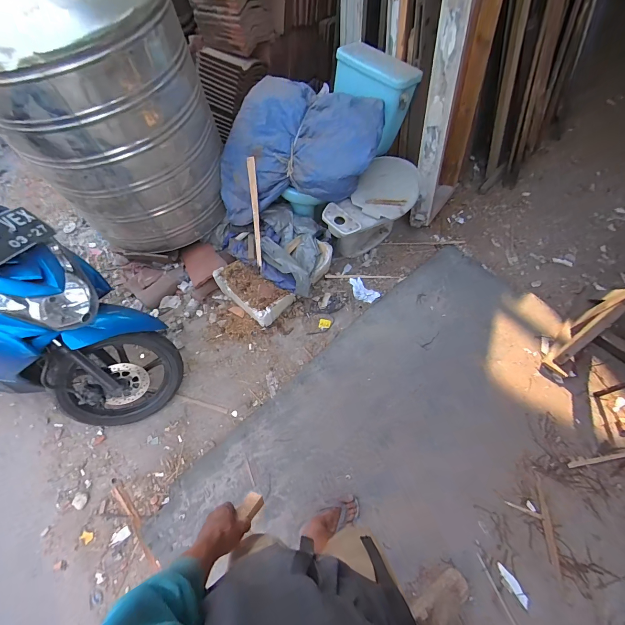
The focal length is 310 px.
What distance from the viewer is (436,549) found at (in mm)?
1230

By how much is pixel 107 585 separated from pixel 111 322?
956mm

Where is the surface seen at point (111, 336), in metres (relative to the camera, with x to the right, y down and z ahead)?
(-0.806, 0.097, 1.233)

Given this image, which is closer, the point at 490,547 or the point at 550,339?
the point at 490,547

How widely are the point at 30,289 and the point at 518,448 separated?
6.255 feet

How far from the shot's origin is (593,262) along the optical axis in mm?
1988

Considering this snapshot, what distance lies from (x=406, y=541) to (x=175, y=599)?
122.3cm

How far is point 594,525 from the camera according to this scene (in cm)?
124.9

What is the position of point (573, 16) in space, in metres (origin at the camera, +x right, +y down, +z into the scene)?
(1.545, -1.757, 1.826)

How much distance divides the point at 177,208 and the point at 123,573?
1.561 m

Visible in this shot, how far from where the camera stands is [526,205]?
211.2 cm

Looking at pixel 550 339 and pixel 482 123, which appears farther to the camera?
pixel 482 123

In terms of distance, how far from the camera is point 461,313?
1.685m

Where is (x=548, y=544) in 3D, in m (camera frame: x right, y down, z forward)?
(0.932, 0.915, 1.217)

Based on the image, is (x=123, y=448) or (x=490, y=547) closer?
(x=490, y=547)

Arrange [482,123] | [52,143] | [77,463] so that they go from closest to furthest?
[52,143]
[77,463]
[482,123]

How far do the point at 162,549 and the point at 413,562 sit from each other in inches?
37.70

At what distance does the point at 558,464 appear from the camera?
1.346 m

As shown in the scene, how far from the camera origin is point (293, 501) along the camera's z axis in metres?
1.228

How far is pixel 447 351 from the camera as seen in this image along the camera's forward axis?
5.096ft

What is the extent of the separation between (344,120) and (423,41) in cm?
50.8

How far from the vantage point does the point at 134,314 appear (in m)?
1.295

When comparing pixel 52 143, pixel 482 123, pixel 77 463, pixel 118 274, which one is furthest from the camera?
pixel 482 123
